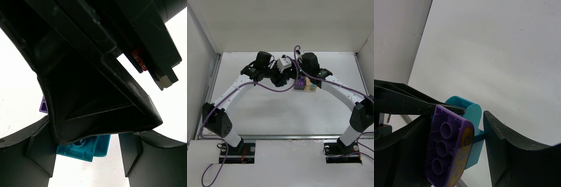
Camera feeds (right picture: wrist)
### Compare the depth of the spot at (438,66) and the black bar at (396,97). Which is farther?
The spot at (438,66).

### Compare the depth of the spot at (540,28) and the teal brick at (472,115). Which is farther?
The spot at (540,28).

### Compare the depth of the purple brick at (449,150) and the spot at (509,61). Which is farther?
The spot at (509,61).

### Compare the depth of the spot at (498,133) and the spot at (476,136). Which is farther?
The spot at (476,136).

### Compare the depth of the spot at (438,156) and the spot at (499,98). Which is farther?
The spot at (499,98).

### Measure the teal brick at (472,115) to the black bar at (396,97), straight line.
79 mm.

